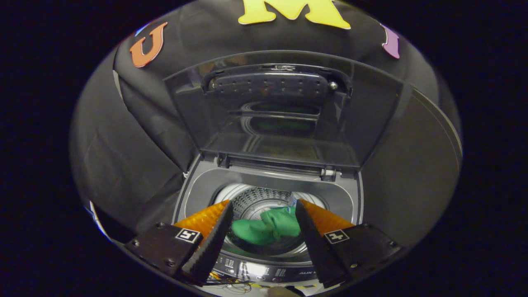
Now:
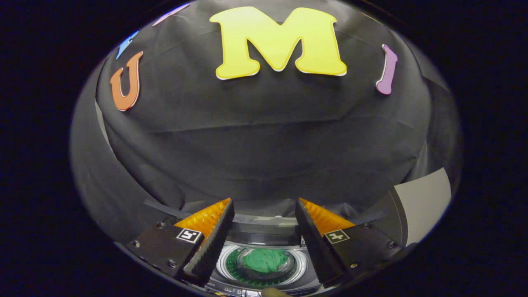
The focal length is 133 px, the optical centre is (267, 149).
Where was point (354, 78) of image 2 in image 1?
[360, 36]
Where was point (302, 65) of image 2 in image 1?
[312, 17]
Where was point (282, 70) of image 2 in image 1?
[295, 19]
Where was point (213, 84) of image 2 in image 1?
[235, 29]
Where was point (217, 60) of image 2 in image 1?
[239, 13]
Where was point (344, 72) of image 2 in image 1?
[349, 27]
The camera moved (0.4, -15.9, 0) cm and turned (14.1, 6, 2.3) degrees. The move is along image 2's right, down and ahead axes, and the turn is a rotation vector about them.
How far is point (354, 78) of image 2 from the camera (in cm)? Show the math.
Match in image 1: (360, 36)
Lens distortion: too large to triangulate
Depth: about 28.2 cm
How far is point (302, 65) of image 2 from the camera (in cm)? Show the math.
Match in image 1: (312, 17)
Lens distortion: too large to triangulate
Depth: about 26.5 cm
